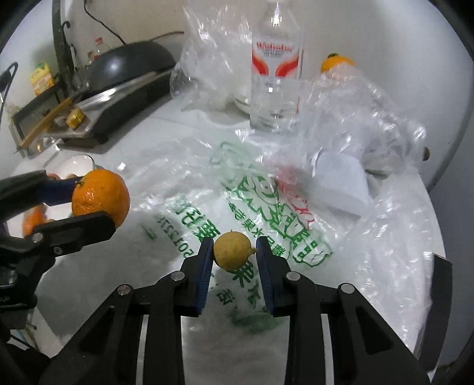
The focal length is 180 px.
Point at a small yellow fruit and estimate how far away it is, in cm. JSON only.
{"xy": [233, 250], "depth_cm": 10.6}
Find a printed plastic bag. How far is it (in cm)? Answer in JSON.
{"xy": [267, 189], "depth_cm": 17.6}
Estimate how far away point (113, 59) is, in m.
0.280
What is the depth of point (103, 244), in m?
0.157
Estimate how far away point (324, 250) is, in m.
0.152
